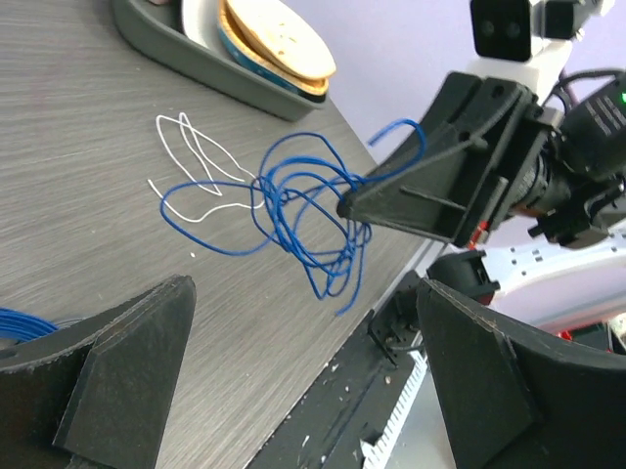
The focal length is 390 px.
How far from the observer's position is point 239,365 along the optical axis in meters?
0.38

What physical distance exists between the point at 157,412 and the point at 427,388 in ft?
1.72

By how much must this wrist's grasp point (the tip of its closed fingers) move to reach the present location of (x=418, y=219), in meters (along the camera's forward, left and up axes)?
(0.087, -0.067, 0.029)

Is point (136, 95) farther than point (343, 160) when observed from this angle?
No

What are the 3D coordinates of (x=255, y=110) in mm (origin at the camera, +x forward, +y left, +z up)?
(606, 92, 199)

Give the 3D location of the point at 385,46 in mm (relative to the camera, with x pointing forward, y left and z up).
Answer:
(766, -144, 382)

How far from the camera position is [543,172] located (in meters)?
0.27

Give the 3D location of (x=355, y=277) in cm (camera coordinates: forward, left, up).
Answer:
(57.3, -6.2, -6.2)

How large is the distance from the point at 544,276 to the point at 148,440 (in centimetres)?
50.8

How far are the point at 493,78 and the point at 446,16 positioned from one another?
0.58 meters

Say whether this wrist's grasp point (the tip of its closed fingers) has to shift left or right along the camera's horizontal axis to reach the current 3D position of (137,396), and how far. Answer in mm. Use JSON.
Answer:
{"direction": "left", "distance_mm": 43}

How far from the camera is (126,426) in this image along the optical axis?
0.09m

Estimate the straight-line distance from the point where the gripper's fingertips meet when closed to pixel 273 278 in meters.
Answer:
0.32

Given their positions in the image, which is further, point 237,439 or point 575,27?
point 237,439

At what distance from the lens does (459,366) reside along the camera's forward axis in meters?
0.11

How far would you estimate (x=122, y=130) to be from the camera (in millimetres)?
418

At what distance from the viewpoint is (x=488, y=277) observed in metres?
0.49

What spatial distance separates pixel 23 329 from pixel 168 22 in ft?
1.56

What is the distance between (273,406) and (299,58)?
511mm

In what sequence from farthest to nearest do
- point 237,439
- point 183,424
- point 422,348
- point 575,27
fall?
1. point 422,348
2. point 237,439
3. point 183,424
4. point 575,27

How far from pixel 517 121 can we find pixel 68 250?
0.35 meters

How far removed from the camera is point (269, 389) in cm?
38.8

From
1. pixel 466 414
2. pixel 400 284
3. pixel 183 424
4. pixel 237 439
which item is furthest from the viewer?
pixel 400 284

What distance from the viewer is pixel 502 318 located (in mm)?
98

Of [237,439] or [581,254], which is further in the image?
[581,254]

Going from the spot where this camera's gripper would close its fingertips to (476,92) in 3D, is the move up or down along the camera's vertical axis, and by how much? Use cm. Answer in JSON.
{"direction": "up", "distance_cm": 10.7}

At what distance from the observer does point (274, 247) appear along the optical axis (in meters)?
0.49
